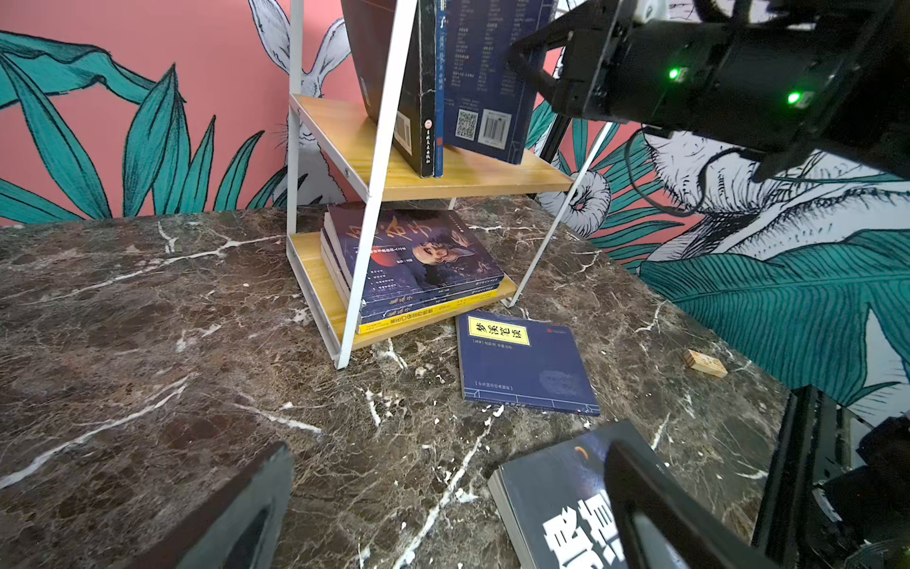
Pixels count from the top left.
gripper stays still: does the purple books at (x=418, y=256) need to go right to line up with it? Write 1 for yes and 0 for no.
1
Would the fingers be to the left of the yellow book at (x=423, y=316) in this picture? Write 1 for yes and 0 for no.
0
